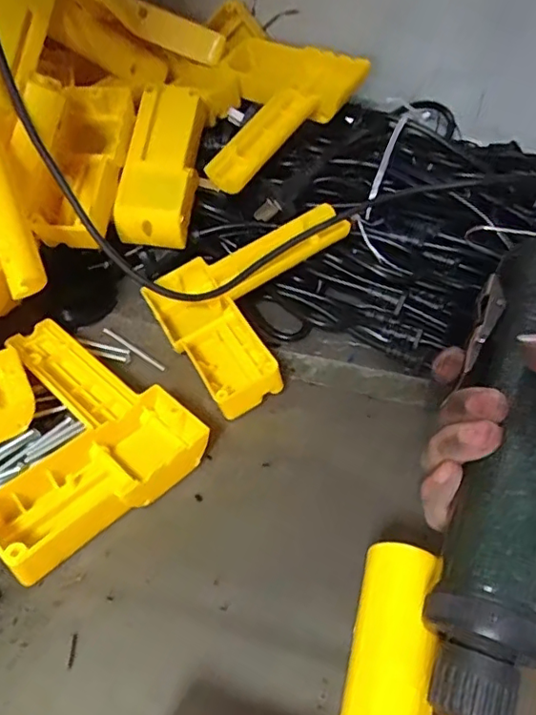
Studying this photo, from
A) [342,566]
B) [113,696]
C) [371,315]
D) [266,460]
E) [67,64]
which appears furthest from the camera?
[67,64]

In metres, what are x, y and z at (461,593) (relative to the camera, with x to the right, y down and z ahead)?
(0.066, 0.080, 0.193)

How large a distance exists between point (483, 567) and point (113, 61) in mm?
450

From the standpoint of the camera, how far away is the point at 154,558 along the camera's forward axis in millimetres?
284

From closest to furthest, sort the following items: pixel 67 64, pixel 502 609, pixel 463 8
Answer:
pixel 502 609 → pixel 67 64 → pixel 463 8

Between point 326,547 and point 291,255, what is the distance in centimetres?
18.7

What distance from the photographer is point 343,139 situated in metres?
0.433

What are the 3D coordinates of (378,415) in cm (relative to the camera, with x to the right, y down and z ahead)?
(6.8, 3.6, 35.1)

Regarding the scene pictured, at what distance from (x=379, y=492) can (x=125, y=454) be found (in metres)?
0.145

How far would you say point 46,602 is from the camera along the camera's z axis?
27.0 cm

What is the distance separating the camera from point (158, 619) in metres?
0.264

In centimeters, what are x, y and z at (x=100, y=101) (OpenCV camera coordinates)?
(-11.8, -18.0, 39.9)

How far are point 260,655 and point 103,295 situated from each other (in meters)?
0.265

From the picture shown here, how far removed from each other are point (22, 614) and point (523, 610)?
21.7 cm

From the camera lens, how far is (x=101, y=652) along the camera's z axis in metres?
0.254

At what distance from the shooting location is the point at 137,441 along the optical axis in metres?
0.328

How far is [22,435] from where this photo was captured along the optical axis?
32.0cm

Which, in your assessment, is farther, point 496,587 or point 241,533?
point 241,533

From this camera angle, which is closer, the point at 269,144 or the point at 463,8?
the point at 269,144

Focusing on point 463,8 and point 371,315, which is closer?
point 371,315

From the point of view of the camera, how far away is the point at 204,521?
299 millimetres

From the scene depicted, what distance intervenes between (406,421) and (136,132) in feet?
0.879

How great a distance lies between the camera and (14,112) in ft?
1.056
